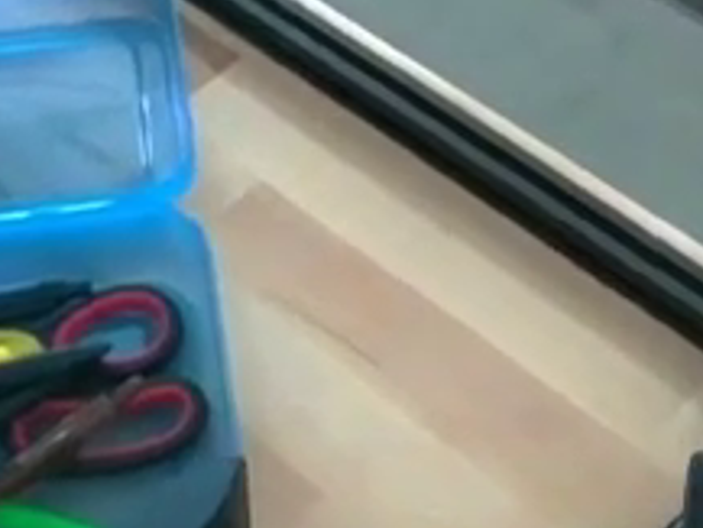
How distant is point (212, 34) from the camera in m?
0.495

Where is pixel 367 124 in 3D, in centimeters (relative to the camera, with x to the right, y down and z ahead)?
(0.8, -6.0, 46.6)

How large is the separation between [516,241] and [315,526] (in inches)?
5.76

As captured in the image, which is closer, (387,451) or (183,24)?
(387,451)

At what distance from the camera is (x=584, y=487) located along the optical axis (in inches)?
14.76

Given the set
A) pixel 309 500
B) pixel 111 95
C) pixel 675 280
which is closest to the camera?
pixel 309 500

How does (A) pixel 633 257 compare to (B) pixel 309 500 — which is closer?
(B) pixel 309 500

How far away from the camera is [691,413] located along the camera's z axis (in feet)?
1.285

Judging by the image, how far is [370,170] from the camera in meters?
0.453

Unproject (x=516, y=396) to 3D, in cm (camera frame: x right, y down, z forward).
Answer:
(6.3, 5.0, 39.5)

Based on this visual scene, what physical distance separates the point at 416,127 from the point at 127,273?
0.135m

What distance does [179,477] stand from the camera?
1.212 ft

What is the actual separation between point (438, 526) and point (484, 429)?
4.2 cm

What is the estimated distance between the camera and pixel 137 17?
493 mm

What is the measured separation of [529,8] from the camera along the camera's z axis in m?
1.728

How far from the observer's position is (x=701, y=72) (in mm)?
1665

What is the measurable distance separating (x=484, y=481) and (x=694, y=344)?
104 mm

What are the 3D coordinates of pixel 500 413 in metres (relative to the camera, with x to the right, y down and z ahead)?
(0.056, 0.056, 0.390)

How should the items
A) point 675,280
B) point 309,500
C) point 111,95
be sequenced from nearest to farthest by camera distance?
point 309,500 < point 675,280 < point 111,95

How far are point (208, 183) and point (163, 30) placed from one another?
0.277 feet

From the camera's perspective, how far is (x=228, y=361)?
0.388 meters

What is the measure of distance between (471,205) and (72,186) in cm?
16.4
